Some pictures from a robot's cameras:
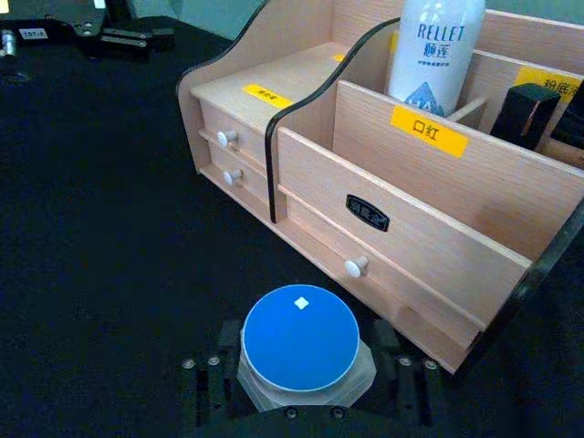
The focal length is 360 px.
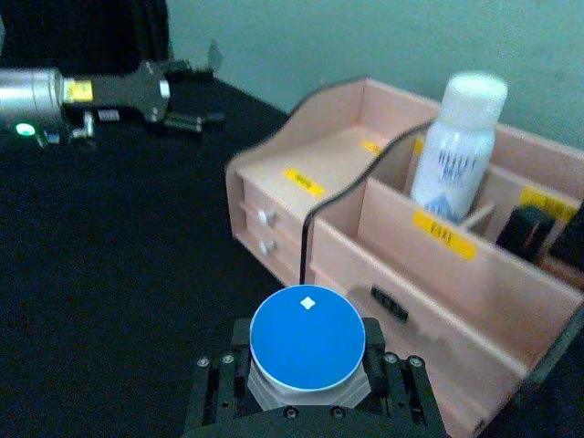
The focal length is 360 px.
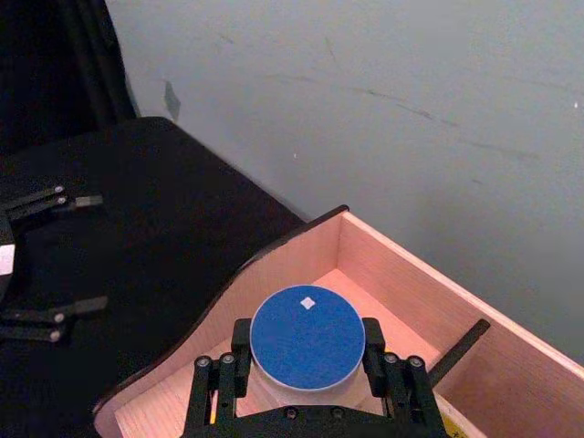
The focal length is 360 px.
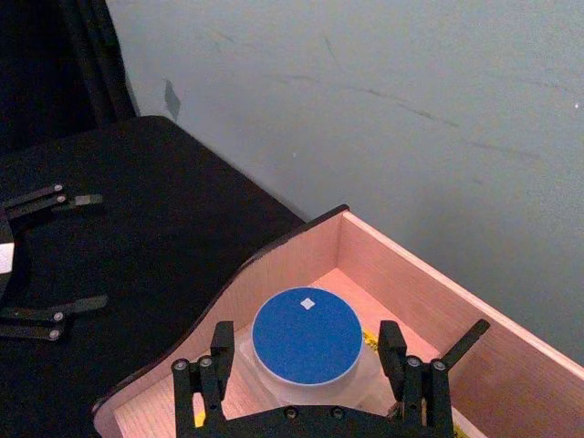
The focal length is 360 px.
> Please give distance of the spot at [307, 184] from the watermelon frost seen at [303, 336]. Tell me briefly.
Straight line: 28 centimeters.
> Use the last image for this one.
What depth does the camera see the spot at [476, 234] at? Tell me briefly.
About 28 centimeters.
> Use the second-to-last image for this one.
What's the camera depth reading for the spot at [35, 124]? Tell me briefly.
Approximately 71 centimeters.
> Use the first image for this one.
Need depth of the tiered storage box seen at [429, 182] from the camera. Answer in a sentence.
The camera is 23 centimeters from the tiered storage box seen at [429, 182].
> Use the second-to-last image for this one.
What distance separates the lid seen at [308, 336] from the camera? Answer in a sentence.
The lid seen at [308, 336] sits about 14 centimeters away.
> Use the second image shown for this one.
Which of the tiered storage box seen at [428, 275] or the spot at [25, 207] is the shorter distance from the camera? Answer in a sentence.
That's the tiered storage box seen at [428, 275].
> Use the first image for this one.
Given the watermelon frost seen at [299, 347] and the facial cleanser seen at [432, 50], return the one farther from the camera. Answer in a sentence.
The facial cleanser is farther.
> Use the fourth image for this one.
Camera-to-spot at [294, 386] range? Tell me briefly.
Somewhere near 15 centimeters.
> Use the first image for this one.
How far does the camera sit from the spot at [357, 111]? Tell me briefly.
Maybe 25 centimeters.
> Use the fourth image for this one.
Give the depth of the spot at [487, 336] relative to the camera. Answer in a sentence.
It's 19 centimeters away.
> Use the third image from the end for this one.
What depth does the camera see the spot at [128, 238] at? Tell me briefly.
About 39 centimeters.
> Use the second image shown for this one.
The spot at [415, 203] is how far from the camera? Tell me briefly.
27 centimeters or so.
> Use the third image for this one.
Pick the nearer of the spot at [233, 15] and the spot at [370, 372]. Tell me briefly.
The spot at [370, 372], it seems.
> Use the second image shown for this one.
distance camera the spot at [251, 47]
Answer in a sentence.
I'd estimate 68 centimeters.
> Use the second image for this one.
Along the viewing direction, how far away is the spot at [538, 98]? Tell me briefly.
Around 36 centimeters.
